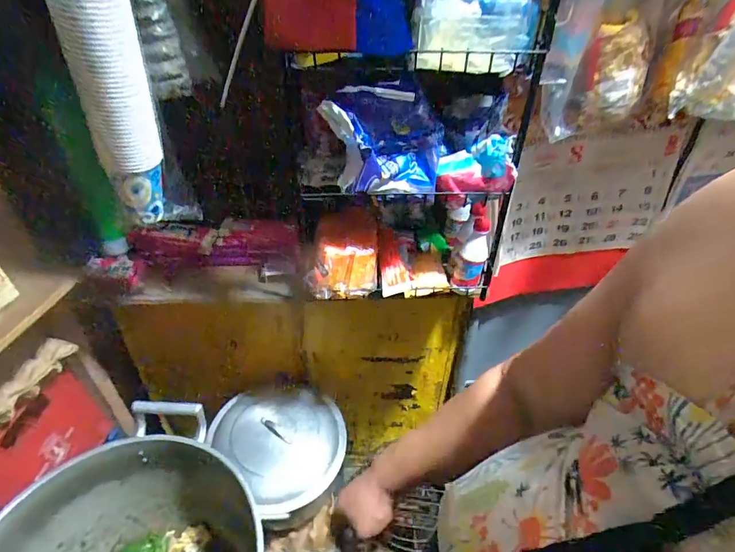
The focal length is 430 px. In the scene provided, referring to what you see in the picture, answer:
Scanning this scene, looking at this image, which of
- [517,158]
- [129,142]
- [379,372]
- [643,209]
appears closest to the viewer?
[129,142]

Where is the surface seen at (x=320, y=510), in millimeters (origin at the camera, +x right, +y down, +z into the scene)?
(-117, 580, 1052)

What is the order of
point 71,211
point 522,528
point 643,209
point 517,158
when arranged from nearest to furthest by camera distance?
1. point 522,528
2. point 517,158
3. point 71,211
4. point 643,209

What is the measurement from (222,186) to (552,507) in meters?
0.649

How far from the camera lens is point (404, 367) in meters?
1.111

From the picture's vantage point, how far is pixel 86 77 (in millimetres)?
451

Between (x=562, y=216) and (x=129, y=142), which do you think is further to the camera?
(x=562, y=216)

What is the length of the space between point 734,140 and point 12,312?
1.189 m

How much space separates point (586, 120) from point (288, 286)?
54.2cm

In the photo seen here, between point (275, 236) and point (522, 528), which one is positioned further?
point (275, 236)

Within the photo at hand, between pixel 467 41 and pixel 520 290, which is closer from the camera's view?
pixel 467 41

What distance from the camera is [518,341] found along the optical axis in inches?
40.07

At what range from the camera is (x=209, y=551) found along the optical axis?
2.740 ft

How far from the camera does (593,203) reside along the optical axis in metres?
0.800

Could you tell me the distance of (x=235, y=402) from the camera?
100.1 centimetres

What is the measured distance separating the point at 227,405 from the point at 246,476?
0.644ft

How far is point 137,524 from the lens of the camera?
80.8 centimetres

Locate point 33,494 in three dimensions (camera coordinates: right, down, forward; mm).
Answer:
(-531, 346, 676)

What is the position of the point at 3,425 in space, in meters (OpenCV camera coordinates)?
(-0.600, 0.246, 0.702)

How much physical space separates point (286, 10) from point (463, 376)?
3.073 feet

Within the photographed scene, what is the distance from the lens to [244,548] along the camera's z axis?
86.1cm

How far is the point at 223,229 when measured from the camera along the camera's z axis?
0.769m

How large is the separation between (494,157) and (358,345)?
62.5cm
